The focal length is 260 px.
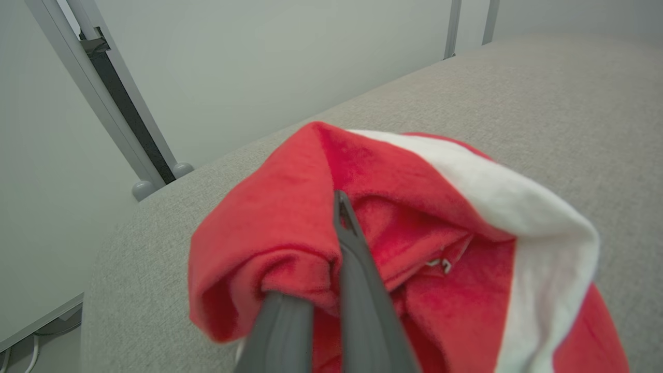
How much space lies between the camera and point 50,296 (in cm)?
44.8

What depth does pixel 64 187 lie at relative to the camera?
1.327ft

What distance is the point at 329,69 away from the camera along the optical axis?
648 millimetres

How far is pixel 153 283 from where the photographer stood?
0.610 feet

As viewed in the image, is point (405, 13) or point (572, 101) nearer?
point (572, 101)

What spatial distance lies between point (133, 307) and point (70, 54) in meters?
0.406

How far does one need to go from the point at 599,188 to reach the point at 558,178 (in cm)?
2.6

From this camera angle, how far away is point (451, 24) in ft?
2.896

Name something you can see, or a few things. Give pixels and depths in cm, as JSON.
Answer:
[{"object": "seat", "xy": [517, 88], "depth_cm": 33.4}]

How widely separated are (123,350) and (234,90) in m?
0.483

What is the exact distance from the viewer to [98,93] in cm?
38.9

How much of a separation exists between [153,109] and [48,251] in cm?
31.4

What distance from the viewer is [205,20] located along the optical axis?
43.7 cm

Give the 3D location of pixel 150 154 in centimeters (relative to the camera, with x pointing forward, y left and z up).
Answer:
(48.0, 34.3, 5.9)

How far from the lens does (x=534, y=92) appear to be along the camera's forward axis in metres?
0.314

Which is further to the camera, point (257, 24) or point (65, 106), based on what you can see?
point (257, 24)

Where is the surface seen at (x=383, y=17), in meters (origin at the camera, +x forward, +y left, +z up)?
(0.682, -0.148, 0.459)
